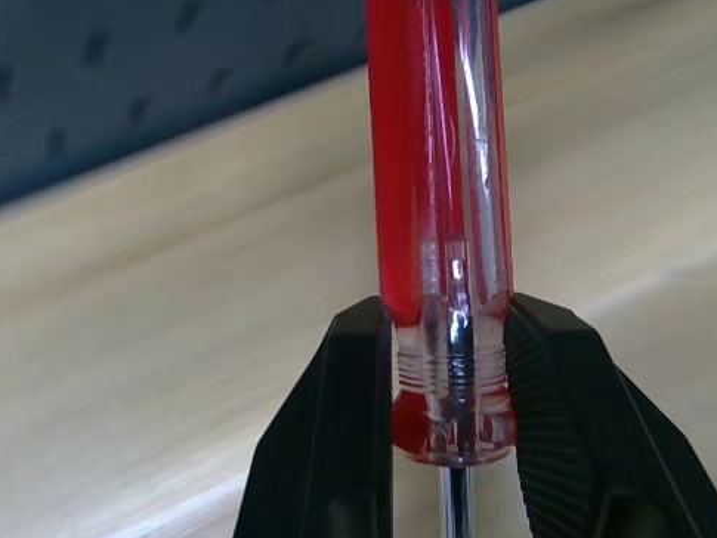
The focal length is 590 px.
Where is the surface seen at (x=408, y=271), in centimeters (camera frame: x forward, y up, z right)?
(9.6, 0.0, 0.8)

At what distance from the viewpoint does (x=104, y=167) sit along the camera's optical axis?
0.188 metres

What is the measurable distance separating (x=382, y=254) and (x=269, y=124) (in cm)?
9.6

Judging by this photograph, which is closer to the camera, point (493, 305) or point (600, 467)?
point (600, 467)

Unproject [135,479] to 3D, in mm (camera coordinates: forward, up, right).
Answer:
(148, -52, -55)

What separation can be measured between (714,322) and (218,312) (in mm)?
132

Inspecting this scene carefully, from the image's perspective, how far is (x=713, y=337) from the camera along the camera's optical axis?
146 millimetres

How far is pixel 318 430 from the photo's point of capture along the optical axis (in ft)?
0.221

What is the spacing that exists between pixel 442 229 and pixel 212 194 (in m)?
0.101

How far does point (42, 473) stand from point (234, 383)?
0.172 feet

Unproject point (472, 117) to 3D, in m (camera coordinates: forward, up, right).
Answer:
(0.092, 0.024, 0.018)

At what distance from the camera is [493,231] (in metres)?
0.094

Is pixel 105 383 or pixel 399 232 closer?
pixel 399 232

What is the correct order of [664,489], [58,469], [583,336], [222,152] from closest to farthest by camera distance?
[664,489] → [583,336] → [58,469] → [222,152]

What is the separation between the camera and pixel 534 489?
79 mm

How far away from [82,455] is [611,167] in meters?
0.164

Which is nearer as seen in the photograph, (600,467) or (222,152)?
(600,467)

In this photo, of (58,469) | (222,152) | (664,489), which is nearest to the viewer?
(664,489)

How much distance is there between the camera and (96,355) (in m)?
0.162

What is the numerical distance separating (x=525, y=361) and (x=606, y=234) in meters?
0.091

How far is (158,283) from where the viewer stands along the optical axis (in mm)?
167

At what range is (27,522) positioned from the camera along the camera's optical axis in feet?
0.484

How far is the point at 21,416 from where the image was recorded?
0.519 ft
